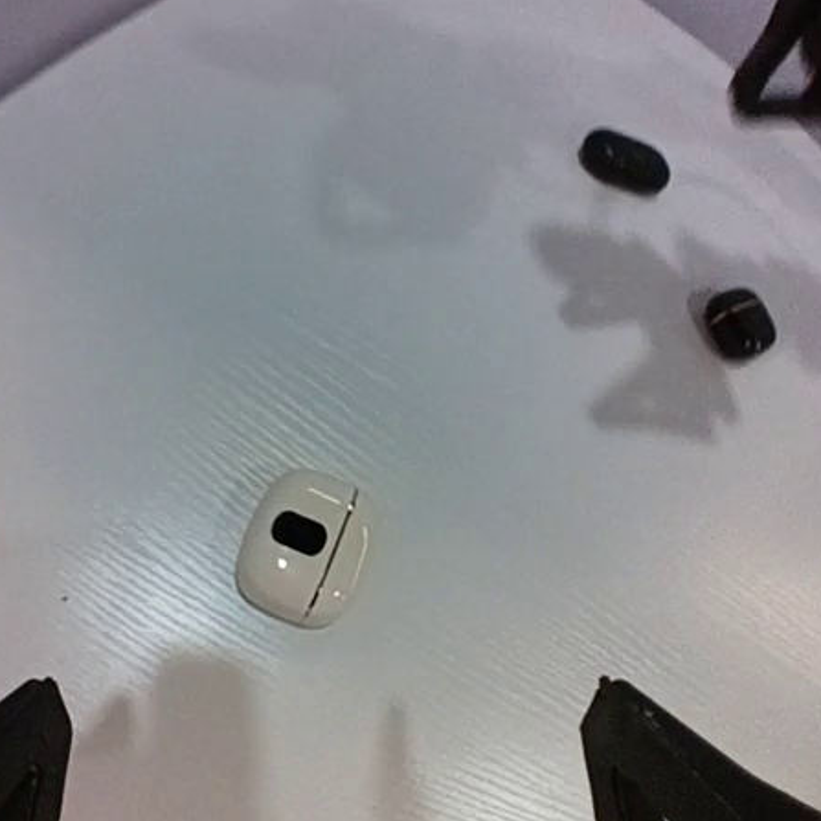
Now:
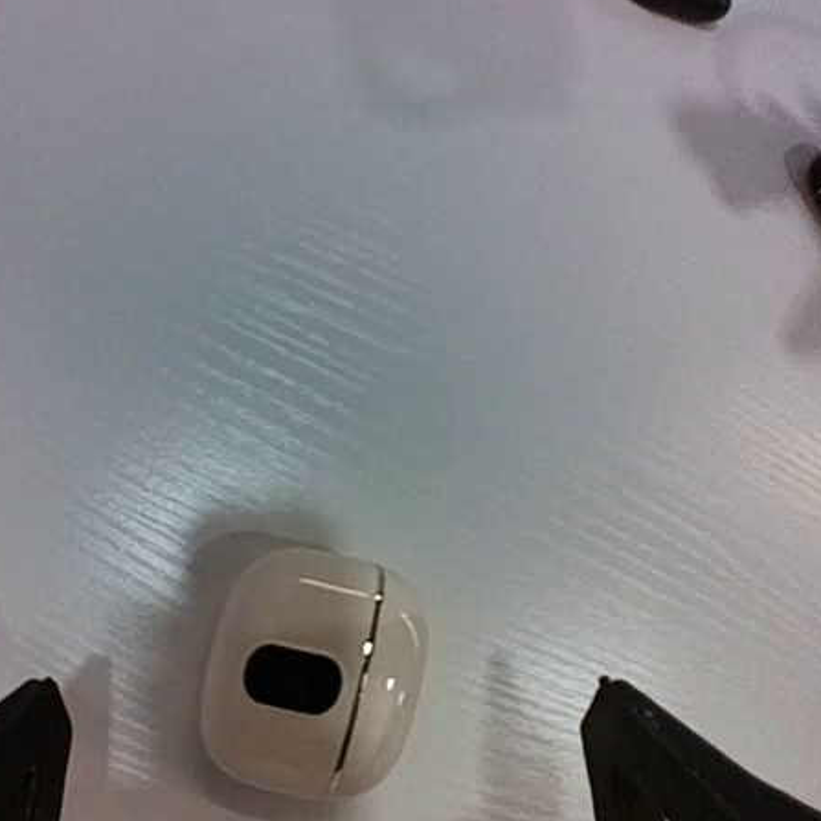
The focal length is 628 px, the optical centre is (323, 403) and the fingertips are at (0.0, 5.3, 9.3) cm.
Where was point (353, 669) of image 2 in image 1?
[332, 537]
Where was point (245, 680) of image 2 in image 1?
[272, 530]
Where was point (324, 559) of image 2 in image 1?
[324, 477]
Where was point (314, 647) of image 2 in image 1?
[314, 517]
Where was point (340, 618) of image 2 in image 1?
[329, 509]
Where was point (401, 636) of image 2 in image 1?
[358, 540]
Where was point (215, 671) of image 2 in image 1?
[255, 525]
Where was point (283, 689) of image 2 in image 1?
[292, 539]
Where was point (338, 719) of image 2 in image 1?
[319, 564]
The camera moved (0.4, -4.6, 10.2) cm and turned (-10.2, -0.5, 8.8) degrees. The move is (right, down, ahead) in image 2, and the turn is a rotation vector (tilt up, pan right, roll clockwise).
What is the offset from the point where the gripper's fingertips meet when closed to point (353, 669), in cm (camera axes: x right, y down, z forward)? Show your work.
Match in image 1: (332, 537)
Lens distortion: large, but it has little effect on this depth
With the camera's turn undone = (332, 537) rotated by (10.2, 0.5, -8.8) degrees = (349, 420)
Shift in y = 420 - 669 = -249 px
Pixels from centre = 420 - 403 = 17 px
Depth = (focal length · move down - pixels from centre · move ahead) / shift = (628 · (-4.6) - 17 · 10.2) / (-249) = (-2888.8 - 173.4) / (-249) = -3062.2 / (-249) = 12.3 cm
Right of the camera ≈ 0.6 cm
Down from the camera ≈ 5.5 cm
From the fingertips = (right, down, depth) - fingertips = (0.6, 5.5, 12.3) - (0.0, 5.3, 9.3) = (0.6, 0.2, 3.0) cm
Would the fingertips close on that exact spot? no
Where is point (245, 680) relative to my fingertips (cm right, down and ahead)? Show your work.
Match in image 1: (272, 530)
Lens distortion: large, but it has little effect on this depth
With the camera's turn undone = (272, 530) rotated by (10.2, 0.5, -8.8) degrees = (290, 423)
Shift in y = 423 - 680 = -257 px
Pixels from centre = 423 - 403 = 20 px
Depth = (focal length · move down - pixels from centre · move ahead) / shift = (628 · (-4.6) - 20 · 10.2) / (-257) = (-2888.8 - 204) / (-257) = -3092.8 / (-257) = 12.0 cm
Right of the camera ≈ -1.6 cm
Down from the camera ≈ 5.7 cm
From the fingertips = (right, down, depth) - fingertips = (-1.6, 5.7, 12.0) - (0.0, 5.3, 9.3) = (-1.6, 0.4, 2.7) cm
Would the fingertips close on that exact spot? no
